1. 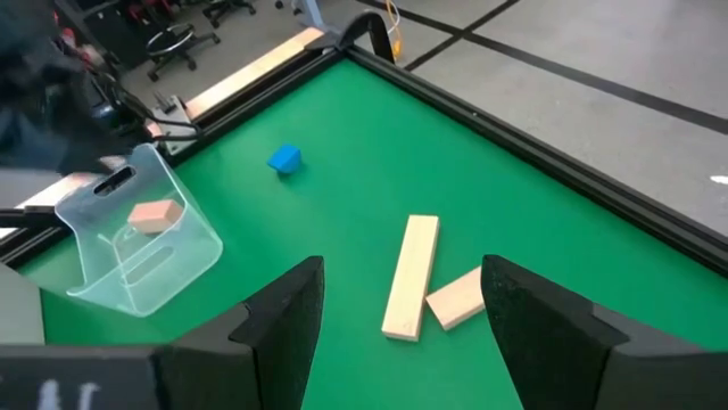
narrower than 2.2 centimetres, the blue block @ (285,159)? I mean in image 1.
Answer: No.
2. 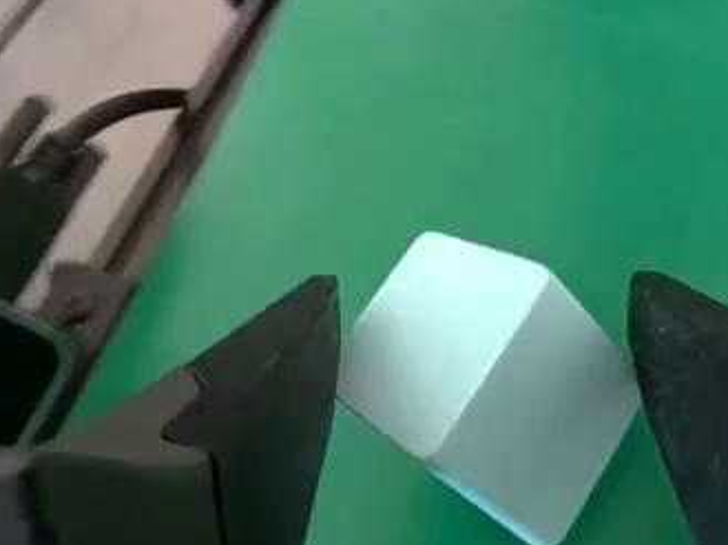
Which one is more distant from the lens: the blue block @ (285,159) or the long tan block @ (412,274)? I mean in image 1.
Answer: The blue block.
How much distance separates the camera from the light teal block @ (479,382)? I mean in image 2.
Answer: 9.0 centimetres.
